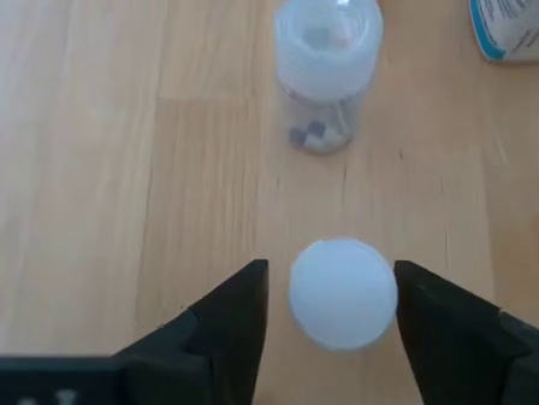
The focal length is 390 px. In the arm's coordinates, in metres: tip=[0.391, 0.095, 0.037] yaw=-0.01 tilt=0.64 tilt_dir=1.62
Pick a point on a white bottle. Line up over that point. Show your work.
White bottle: pixel (527, 29)
Spot straight below the gripper: (333, 283)
Error right in the picture ≈ 0.080 m
Error up in the picture ≈ 0.101 m
Picture right, in the arm's axes = (cos(yaw), sin(yaw)) = (cos(-0.01), sin(-0.01)) = (1.000, -0.010)
Picture up, in the arm's axes = (-sin(yaw), cos(yaw)) = (0.010, 1.000)
Move = error right × picture right + error up × picture up = 0.080 × (1.000, -0.010) + 0.101 × (0.010, 1.000) = (0.081, 0.100) m
Target = tip + move = (0.391, 0.095) + (0.081, 0.100) = (0.472, 0.195) m
Distance to move = √(0.081² + 0.100²) = 0.129 m
Lined up to begin with (within 0.02 m)? 0.129 ≥ 0.02, so no
